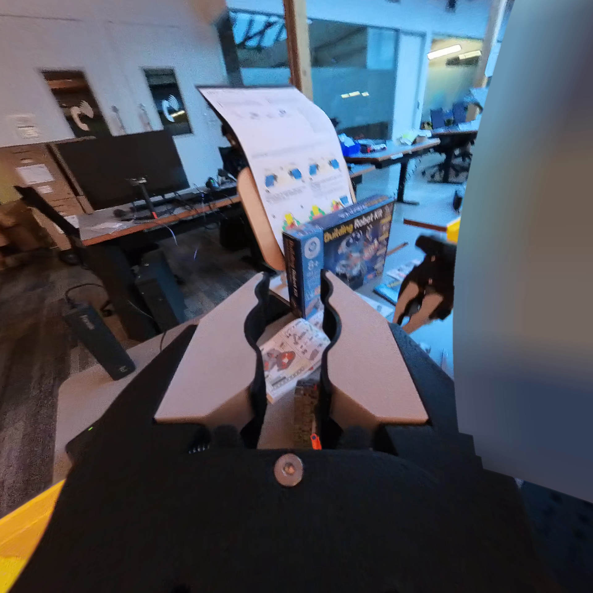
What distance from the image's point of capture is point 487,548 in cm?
4.1

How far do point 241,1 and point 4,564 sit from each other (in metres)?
5.080

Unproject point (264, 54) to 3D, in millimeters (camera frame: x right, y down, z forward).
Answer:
(-483, -3615, 3722)

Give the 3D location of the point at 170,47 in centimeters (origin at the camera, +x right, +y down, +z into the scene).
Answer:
(-173.7, -341.6, 341.7)

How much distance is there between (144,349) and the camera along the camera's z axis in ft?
1.986

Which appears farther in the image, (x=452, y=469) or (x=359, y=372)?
(x=359, y=372)

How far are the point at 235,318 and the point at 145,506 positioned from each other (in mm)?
60

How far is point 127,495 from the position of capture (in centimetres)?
4.7

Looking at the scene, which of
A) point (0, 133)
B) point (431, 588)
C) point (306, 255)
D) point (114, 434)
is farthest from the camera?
point (0, 133)

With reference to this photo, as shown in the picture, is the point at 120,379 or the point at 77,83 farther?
the point at 77,83

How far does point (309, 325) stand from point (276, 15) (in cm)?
502.4

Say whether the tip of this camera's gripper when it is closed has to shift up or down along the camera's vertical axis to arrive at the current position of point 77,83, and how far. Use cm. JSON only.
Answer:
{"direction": "up", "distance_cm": 259.7}

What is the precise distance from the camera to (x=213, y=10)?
133.61 inches

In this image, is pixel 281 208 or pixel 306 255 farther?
pixel 281 208

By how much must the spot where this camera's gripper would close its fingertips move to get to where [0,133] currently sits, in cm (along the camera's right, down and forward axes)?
(-339.4, -185.4, 270.0)

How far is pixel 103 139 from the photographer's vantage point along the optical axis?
1.268 meters

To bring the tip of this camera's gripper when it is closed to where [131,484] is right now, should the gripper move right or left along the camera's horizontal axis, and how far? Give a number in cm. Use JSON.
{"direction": "left", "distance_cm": 3.3}

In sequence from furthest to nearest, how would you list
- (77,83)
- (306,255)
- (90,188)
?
(77,83)
(90,188)
(306,255)

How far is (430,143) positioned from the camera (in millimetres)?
2819

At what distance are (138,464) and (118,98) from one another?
15.842ft

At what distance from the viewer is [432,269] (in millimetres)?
426

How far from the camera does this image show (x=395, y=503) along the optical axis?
1.79 inches

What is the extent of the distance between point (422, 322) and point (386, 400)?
400mm

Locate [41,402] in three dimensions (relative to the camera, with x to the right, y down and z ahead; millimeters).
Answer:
(-1436, 597, 1403)

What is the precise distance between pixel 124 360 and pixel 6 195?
4.765 meters

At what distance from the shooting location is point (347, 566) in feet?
0.128

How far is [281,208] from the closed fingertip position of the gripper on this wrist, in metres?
0.468
